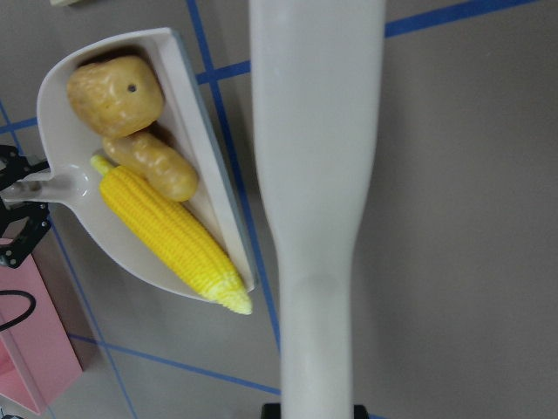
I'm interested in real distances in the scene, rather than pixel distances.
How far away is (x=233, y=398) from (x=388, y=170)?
0.430 meters

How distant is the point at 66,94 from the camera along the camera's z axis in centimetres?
35.1

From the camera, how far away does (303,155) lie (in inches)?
4.59

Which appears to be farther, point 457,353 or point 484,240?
point 457,353

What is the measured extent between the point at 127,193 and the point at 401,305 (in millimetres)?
278

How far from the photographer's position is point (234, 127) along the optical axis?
0.389 meters

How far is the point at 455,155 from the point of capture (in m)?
0.301

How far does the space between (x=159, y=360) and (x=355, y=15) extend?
656 millimetres

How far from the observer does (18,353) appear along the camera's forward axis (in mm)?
689

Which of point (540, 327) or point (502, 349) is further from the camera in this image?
point (502, 349)

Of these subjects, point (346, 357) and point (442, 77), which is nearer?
point (346, 357)

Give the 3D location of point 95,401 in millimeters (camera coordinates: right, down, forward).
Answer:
(-393, 411, 857)

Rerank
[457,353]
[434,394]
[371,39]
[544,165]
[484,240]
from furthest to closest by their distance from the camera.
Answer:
1. [434,394]
2. [457,353]
3. [484,240]
4. [544,165]
5. [371,39]

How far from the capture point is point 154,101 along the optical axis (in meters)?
0.332

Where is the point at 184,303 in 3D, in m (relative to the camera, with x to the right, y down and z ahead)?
(-0.131, 0.130, 0.552)

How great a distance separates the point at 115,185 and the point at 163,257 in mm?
82

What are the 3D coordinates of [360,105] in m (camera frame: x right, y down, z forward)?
(0.023, -0.029, 0.115)

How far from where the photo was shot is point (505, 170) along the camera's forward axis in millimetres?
288

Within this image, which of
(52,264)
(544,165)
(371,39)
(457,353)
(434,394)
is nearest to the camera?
(371,39)

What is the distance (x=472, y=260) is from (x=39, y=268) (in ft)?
2.360

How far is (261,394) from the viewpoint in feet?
1.803

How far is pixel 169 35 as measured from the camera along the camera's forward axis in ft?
0.943

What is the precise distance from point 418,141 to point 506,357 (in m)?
0.204
